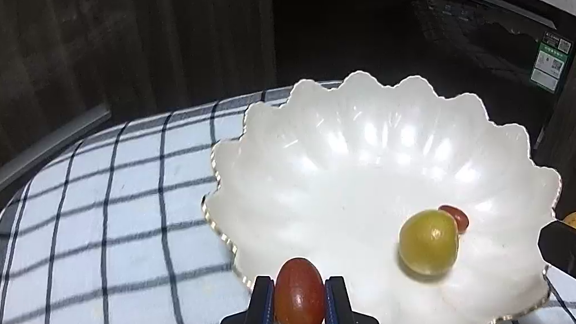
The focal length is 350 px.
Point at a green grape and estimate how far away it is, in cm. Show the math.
Pixel: (428, 245)
Endpoints: (426, 276), (430, 209)
Size in the image = sqrt((430 - 426)**2 + (276 - 209)**2) = 67 px
Physical size ~ 4.7 cm
Distance = focal length * physical size / size in the image = 350 * 4.7 / 67 = 24.6 cm
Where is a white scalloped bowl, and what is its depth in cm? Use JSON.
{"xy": [359, 165], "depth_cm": 33.9}
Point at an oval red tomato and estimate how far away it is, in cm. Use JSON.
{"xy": [298, 303], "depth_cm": 11.0}
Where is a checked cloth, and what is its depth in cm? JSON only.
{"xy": [94, 211], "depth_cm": 30.7}
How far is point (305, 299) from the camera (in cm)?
11.1
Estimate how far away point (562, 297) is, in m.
0.220
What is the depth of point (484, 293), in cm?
22.4
